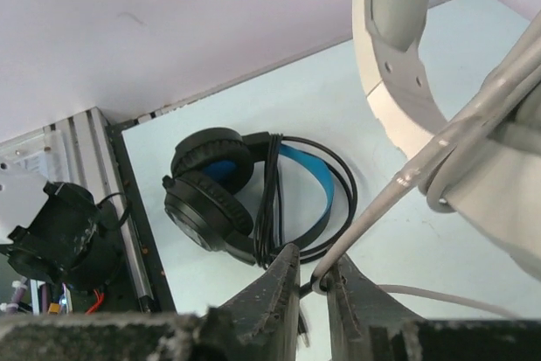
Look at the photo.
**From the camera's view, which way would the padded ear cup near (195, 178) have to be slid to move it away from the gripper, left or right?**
left

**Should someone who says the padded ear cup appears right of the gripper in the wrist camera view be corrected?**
yes

